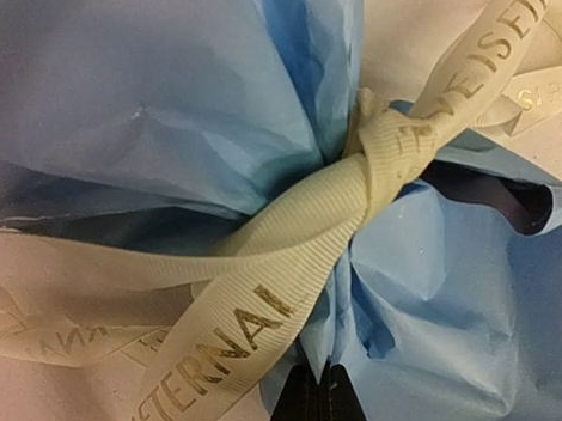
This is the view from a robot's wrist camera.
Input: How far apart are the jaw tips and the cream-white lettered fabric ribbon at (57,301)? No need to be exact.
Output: 0.10 metres
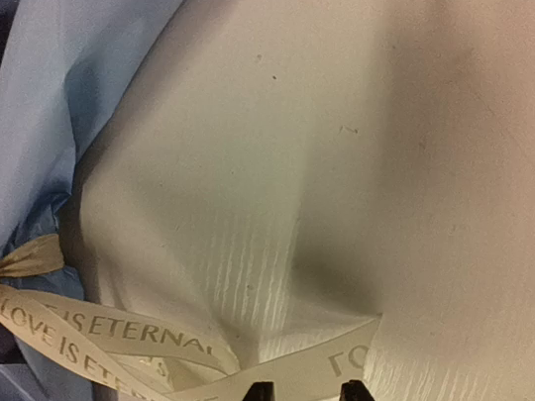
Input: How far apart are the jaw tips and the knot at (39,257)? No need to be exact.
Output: 0.15 metres
